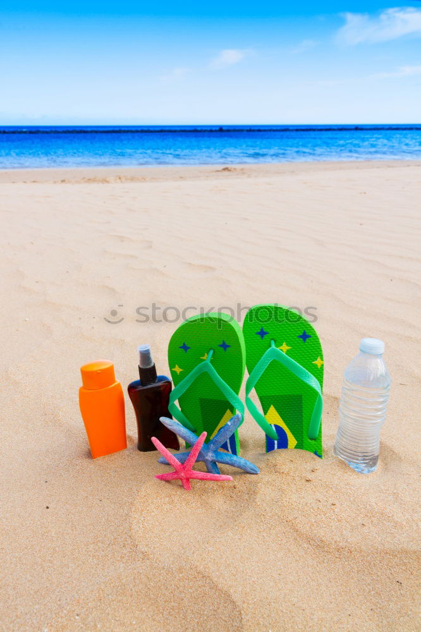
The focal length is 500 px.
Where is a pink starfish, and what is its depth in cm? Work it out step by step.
Location: (187, 466)
Edge pixels: (152, 441), (231, 480)
Span in the image = √((231 - 152)² + (480 - 441)²) = 88 px
True span ≈ 11.2 cm
Distance = focal length · true span / span in the image = 500 · 11.2 / 88 = 63.6 cm
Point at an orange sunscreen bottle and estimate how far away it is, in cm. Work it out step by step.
Location: (102, 407)
Edge pixels: (97, 361), (108, 453)
Span in the image = √((108 - 97)² + (453 - 361)²) = 93 px
True span ≈ 12.6 cm
Distance = focal length · true span / span in the image = 500 · 12.6 / 93 = 67.7 cm
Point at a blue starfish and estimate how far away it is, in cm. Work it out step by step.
Location: (211, 447)
Edge pixels: (160, 421), (258, 467)
Span in the image = √((258 - 160)² + (467 - 421)²) = 108 px
True span ≈ 14.2 cm
Distance = focal length · true span / span in the image = 500 · 14.2 / 108 = 65.7 cm
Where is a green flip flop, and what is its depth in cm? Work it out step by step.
Location: (284, 377)
Edge pixels: (272, 305), (297, 447)
Span in the image = √((297 - 272)² + (447 - 305)²) = 144 px
True span ≈ 20.2 cm
Distance = focal length · true span / span in the image = 500 · 20.2 / 144 = 70.1 cm
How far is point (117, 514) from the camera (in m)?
0.616
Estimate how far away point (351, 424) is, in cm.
71.6
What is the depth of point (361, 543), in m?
0.575
